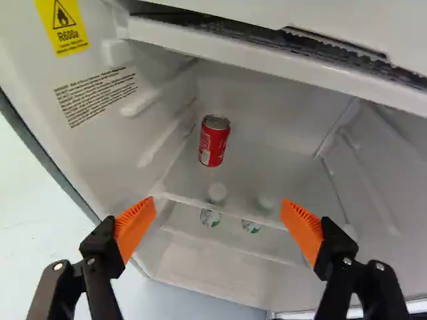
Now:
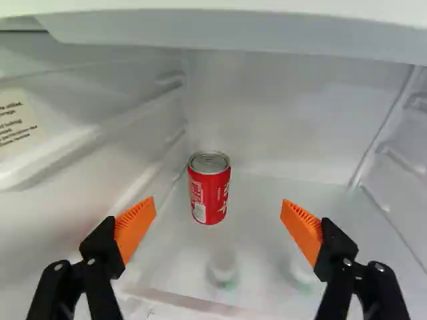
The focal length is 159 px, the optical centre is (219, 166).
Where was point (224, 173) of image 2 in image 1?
[226, 130]
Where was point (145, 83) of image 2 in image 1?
[179, 59]
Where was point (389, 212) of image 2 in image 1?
[333, 175]
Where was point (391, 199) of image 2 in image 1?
[336, 166]
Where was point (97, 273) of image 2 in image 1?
on the gripper
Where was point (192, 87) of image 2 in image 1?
[207, 61]
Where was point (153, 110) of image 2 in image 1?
[181, 79]
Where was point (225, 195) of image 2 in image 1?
[224, 146]
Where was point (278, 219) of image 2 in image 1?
[257, 171]
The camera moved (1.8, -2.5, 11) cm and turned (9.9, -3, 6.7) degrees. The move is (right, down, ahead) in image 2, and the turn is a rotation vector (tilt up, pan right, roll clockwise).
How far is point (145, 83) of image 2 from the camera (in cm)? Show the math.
Match in image 1: (179, 59)
Lens distortion: small
Corrected for the turn = (179, 59) rotated by (-9.9, 3, -6.7) degrees = (181, 100)
Shift in x = 181 - 145 = 36 px
Pixels from centre = 181 - 219 = -38 px
Depth = (focal length × move right - pixels from centre × move ahead) / shift = (159 × 1.8 - (-38) × 11) / 36 = (286.2 - (-418)) / 36 = 704.2 / 36 = 19.6 cm
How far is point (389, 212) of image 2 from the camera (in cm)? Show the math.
Match in image 1: (333, 175)
Lens distortion: too large to triangulate
Depth ≈ 26.4 cm
